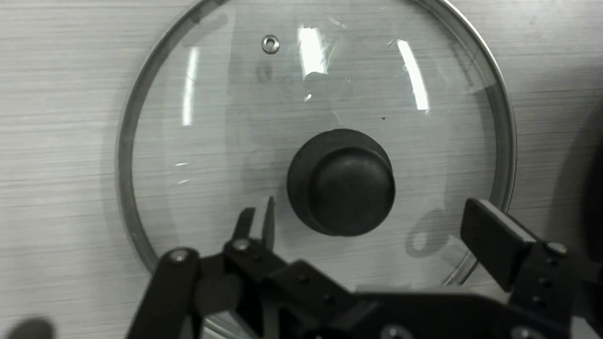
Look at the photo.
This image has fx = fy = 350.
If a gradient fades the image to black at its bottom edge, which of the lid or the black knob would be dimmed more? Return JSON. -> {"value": "the black knob"}
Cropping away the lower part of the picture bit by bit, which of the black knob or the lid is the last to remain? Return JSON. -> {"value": "the lid"}
